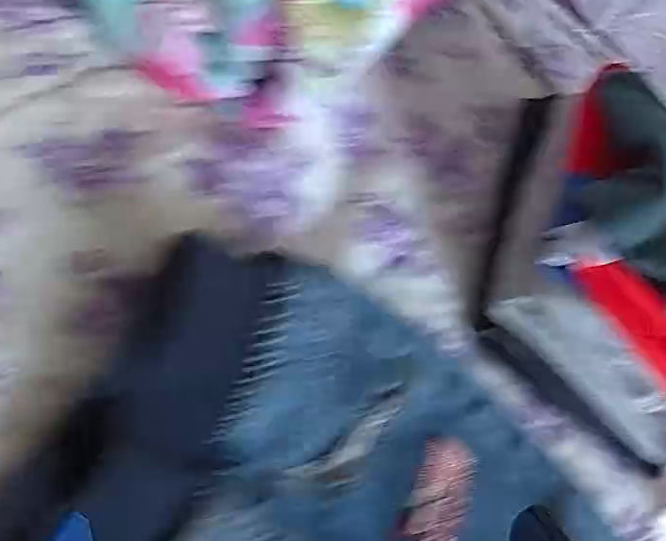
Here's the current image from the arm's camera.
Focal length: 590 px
The spot at pixel (259, 368) appears at a camera distance of 222 millimetres.
Between the spot at pixel (375, 93) and the spot at pixel (279, 3), the greater distance from the camera belongs to the spot at pixel (375, 93).
The z-distance from the camera to the spot at pixel (68, 257) is 222 millimetres.
Straight-line distance, the spot at pixel (259, 368) to the spot at pixel (505, 315): 181 millimetres.
